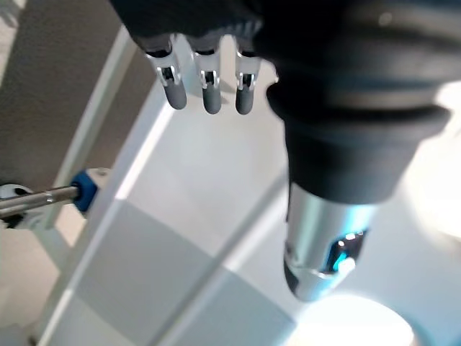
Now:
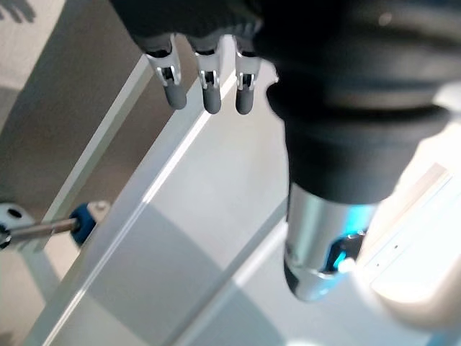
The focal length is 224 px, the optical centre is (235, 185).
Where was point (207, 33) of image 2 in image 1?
on the gripper
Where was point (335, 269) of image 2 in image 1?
on the gripper
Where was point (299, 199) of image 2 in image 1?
on the gripper
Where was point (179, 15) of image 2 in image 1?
on the gripper
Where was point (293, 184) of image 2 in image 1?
on the gripper
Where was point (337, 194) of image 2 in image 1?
on the gripper
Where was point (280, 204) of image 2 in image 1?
hidden
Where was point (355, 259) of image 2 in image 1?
on the gripper
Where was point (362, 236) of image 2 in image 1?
on the gripper
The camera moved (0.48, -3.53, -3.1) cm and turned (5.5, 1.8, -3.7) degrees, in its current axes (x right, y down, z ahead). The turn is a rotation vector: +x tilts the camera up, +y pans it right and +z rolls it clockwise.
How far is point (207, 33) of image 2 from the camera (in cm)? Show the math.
Match in image 1: it moves with the camera, so can't triangulate
Depth ~ 6.9 cm
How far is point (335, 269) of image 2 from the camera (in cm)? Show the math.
Match in image 1: it moves with the camera, so can't triangulate
Depth ~ 7.7 cm
